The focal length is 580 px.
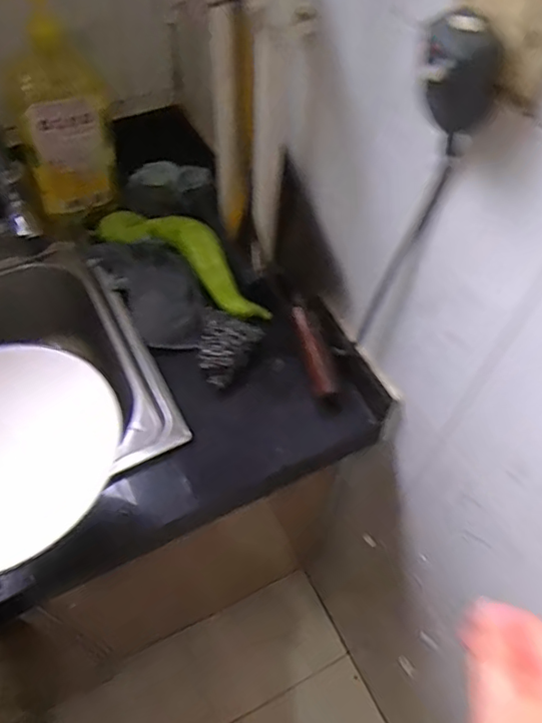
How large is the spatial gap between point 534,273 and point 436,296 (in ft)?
0.369

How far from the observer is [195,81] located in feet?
2.868

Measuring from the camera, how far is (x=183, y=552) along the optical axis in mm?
1170

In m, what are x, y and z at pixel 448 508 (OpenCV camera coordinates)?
(0.186, 0.154, 0.613)

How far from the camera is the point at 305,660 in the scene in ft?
4.016

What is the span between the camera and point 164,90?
2.822 ft

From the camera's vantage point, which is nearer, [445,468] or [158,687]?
[445,468]

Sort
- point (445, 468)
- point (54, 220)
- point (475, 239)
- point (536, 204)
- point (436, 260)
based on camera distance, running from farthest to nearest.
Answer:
point (54, 220)
point (445, 468)
point (436, 260)
point (475, 239)
point (536, 204)

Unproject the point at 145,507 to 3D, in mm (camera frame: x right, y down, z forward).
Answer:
(-127, 148, 586)

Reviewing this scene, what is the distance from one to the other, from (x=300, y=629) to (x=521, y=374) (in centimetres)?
98.2

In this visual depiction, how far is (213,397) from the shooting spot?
0.645 m

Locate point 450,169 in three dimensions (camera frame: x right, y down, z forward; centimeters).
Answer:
(12.8, -13.7, 41.5)

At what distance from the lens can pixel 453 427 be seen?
1.809 ft

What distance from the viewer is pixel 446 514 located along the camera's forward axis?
0.623 metres

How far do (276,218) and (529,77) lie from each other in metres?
0.370

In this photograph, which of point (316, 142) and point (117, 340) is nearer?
point (316, 142)

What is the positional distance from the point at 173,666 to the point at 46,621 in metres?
0.285

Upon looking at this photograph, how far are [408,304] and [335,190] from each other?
0.152 metres

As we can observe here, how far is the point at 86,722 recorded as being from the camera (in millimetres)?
1089

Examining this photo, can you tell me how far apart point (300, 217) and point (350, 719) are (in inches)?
41.03

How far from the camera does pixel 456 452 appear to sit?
56.1 centimetres

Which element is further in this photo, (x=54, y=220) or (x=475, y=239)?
(x=54, y=220)

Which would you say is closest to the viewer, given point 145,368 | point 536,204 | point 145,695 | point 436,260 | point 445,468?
point 536,204
